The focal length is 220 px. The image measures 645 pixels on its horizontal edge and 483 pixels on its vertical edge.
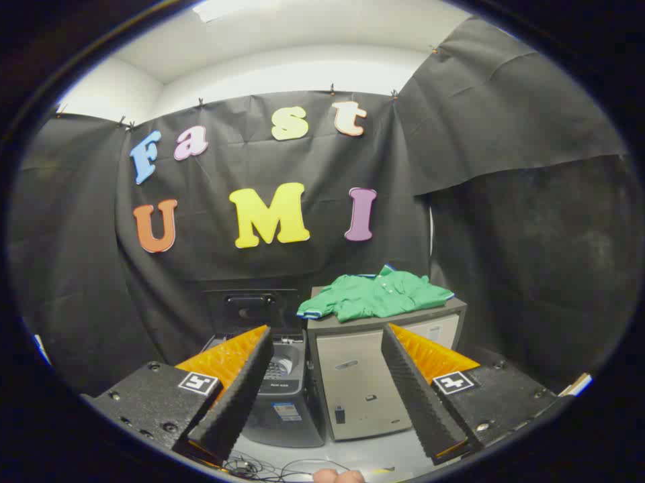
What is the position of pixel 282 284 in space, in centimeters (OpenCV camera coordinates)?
(-19.5, 23.7, 102.3)

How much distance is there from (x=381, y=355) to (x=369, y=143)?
106.3cm

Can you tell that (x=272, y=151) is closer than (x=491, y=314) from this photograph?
No

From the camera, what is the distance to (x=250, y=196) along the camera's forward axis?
966 mm

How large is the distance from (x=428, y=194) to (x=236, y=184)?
0.937m

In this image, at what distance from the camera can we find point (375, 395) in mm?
426

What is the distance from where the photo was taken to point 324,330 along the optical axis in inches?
15.54

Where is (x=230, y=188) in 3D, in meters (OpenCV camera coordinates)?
(-0.450, -0.293, 0.956)

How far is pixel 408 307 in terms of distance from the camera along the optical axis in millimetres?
444

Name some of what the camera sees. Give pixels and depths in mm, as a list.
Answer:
- grey cabinet (365, 386): 419 mm
- dark top-loading washing machine (287, 396): 427 mm
- green polo shirt (379, 295): 526 mm

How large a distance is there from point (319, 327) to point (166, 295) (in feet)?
3.508

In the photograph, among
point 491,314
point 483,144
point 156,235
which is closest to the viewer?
point 483,144

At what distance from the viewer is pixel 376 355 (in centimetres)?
41.0

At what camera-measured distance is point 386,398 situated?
43.3 centimetres

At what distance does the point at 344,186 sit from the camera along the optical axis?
1.002 m

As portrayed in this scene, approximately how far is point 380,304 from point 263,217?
2.345 feet

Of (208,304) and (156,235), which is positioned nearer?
(208,304)

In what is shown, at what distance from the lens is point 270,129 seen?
949 millimetres
